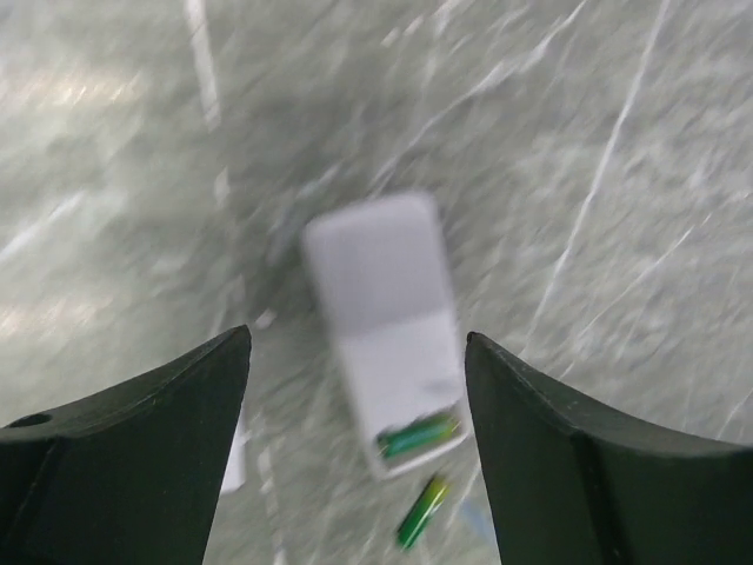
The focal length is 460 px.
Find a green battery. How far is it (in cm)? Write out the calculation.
Location: (432, 497)
Edges: (400, 545), (443, 479)
Size in the image = √((443 - 400)² + (545 - 479)²) = 79 px
Real size ≈ 4.4 cm
Depth = focal length × real size / size in the image = 460 × 4.4 / 79 = 25.6 cm
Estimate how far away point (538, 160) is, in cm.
21.4
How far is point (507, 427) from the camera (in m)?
0.103
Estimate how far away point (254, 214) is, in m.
0.177
